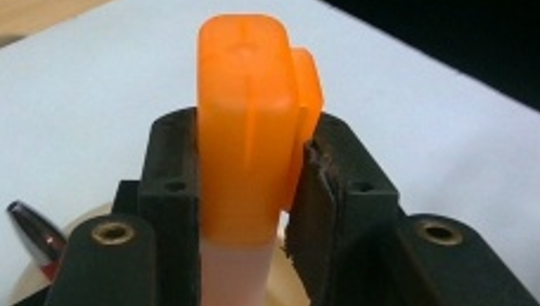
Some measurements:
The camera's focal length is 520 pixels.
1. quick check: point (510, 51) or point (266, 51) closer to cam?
Point (266, 51).
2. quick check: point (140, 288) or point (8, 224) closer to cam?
Point (140, 288).
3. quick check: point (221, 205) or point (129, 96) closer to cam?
Point (221, 205).
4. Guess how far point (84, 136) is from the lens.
29.5 centimetres.
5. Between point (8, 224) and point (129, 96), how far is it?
12.0 centimetres.
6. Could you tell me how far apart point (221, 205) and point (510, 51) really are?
96.7 centimetres.
